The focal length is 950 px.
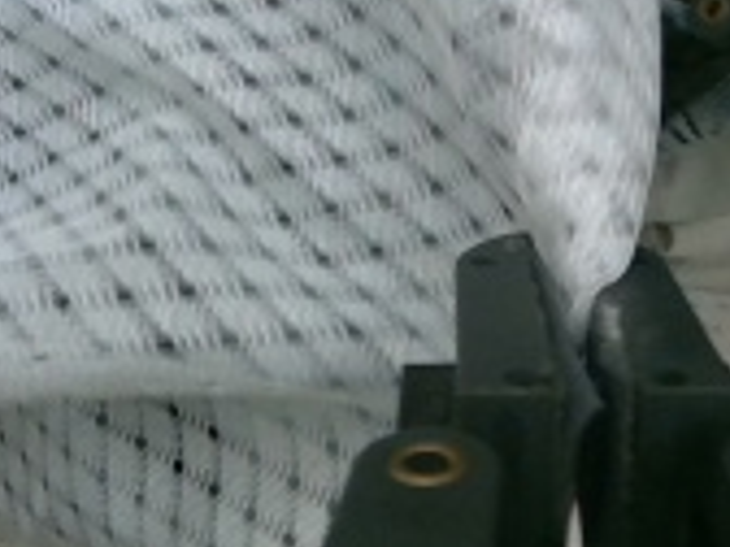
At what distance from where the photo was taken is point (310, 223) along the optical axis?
161mm

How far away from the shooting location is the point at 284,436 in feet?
0.53

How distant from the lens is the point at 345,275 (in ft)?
0.50

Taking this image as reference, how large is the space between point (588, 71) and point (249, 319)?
0.06 m

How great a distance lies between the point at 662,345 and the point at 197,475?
0.351ft

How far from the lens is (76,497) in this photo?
0.18 meters

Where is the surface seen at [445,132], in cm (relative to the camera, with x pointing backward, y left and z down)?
(-15.2, -1.3, -2.3)

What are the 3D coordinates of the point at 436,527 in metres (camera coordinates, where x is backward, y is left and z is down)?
(-0.065, -0.005, 0.017)

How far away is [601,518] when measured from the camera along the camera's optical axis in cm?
8.1

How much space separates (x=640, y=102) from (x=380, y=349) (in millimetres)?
54

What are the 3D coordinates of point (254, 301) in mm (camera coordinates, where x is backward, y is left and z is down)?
(-149, 17, 4)

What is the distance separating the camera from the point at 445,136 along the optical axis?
15.2 cm

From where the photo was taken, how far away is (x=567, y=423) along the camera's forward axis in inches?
3.12

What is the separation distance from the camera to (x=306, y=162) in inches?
6.53

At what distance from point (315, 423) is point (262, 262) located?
1.10 inches

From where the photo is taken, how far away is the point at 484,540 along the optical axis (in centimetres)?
6.3

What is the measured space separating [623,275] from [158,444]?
0.328 ft
